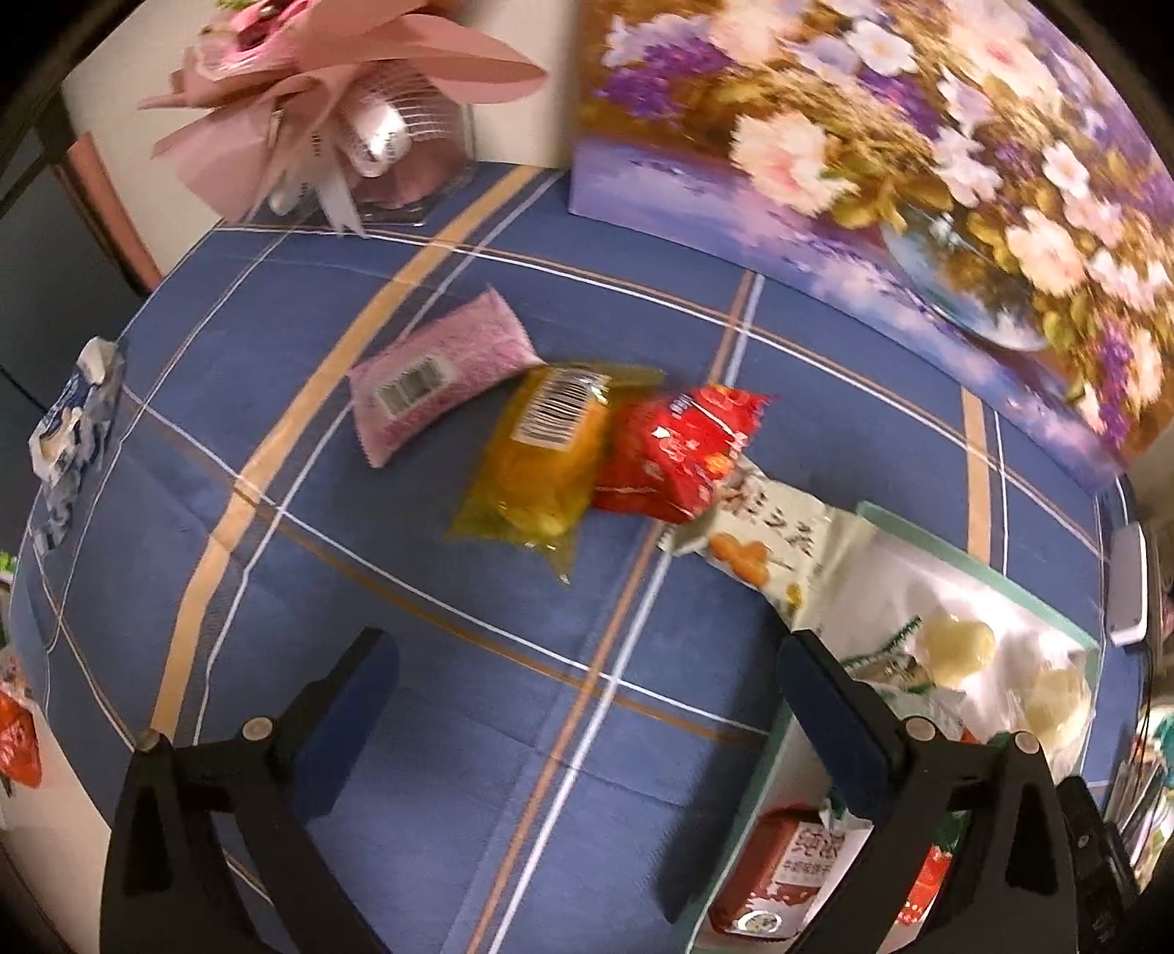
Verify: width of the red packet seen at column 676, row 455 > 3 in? No.
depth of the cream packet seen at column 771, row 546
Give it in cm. Approximately 17.6 cm.
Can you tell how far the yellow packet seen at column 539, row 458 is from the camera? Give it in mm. Approximately 171 mm.
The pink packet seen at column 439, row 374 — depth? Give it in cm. Approximately 20.3 cm.
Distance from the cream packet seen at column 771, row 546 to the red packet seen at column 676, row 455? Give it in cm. Approximately 5.6 cm.
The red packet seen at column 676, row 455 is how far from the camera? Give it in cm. Approximately 17.2 cm.
